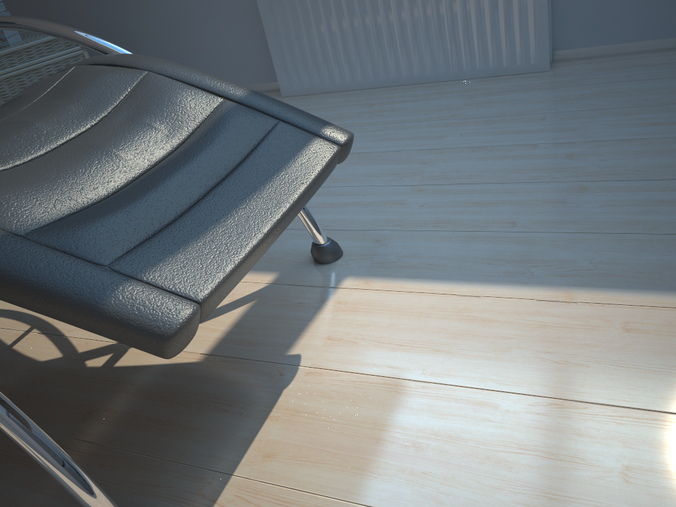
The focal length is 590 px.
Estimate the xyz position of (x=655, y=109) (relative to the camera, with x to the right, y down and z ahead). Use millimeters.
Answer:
(951, -430, 1752)

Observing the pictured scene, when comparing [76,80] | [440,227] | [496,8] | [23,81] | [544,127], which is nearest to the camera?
[76,80]

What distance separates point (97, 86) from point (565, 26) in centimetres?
185

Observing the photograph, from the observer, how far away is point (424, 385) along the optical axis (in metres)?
1.00

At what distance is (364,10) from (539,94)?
810mm

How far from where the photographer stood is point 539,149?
1691mm

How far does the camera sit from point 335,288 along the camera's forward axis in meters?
1.31

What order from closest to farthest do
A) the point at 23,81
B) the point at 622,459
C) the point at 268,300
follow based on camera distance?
the point at 622,459 < the point at 268,300 < the point at 23,81

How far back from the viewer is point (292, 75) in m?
2.69

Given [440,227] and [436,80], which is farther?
[436,80]

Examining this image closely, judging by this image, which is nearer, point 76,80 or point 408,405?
point 408,405

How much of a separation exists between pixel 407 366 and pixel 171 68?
76cm

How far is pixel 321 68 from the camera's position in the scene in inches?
103

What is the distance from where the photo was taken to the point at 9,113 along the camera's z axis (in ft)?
3.73

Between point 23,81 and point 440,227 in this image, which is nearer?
point 440,227

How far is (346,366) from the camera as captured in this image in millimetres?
1084

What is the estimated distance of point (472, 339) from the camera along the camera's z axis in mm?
1072

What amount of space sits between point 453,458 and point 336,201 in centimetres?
95

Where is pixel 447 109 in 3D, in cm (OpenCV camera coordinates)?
(40, -52, 214)

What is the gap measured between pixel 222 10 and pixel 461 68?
1.19 meters

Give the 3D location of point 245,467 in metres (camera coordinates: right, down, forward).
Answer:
(-0.15, 0.34, 0.93)

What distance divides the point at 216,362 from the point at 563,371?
25.6 inches

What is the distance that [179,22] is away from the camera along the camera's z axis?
2.90 meters
